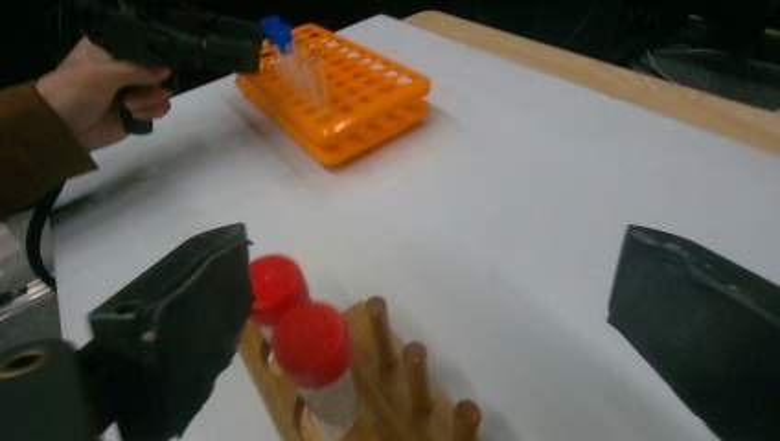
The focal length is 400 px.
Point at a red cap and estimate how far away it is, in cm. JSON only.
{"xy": [309, 344], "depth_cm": 10.2}
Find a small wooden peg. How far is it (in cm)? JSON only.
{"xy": [374, 304], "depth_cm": 17.8}
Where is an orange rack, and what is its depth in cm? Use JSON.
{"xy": [374, 105], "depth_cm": 34.9}
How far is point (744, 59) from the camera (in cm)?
130.9
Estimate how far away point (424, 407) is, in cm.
18.2
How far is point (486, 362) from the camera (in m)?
0.227
